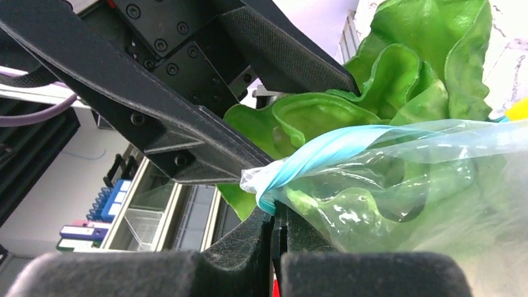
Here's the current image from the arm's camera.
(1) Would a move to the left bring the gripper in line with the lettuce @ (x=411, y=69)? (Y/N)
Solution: N
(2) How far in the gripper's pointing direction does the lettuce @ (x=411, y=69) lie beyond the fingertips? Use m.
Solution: 0.027 m
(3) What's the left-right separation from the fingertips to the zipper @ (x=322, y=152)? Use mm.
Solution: right 17 mm
